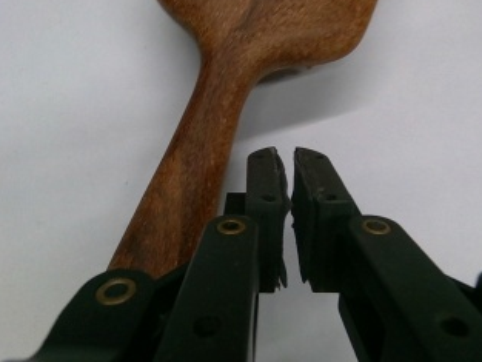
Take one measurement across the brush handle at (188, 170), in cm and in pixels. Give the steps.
Actual size ≈ 2.0 cm
Edges: (164, 159), (221, 185)
Size in the image = √((221 − 164)² + (185 − 159)²) = 63 px
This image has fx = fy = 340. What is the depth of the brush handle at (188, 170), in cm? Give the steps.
Distance from the camera = focal length × actual size ÷ size in the image = 340 × 2.0 ÷ 63 = 10.8 cm
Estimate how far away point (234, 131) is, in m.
0.112
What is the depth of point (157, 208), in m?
0.103
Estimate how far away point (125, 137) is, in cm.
13.2
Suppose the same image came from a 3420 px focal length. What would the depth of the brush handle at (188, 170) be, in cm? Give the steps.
Distance from the camera = focal length × actual size ÷ size in the image = 3420 × 2.0 ÷ 63 = 108.6 cm
